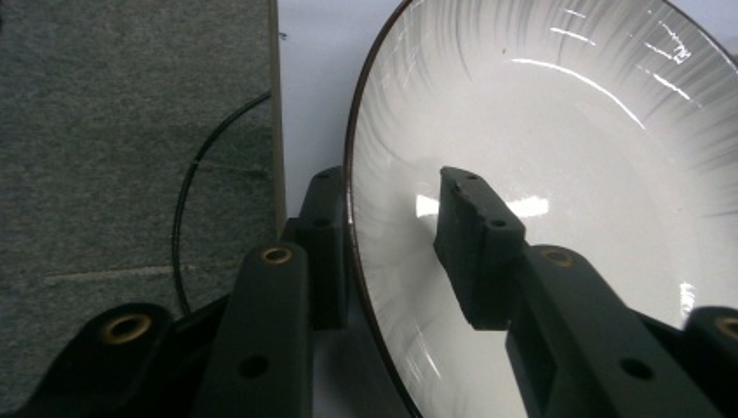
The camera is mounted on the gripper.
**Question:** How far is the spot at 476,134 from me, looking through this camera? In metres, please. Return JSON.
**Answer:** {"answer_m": 0.131}

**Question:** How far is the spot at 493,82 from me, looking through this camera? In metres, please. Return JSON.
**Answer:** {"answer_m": 0.139}

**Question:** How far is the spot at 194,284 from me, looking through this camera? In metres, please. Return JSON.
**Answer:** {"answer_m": 0.684}

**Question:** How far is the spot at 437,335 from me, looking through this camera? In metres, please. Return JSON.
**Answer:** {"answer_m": 0.106}

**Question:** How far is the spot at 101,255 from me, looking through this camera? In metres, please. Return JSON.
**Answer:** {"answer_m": 0.653}

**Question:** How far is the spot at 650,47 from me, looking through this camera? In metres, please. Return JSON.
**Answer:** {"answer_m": 0.150}

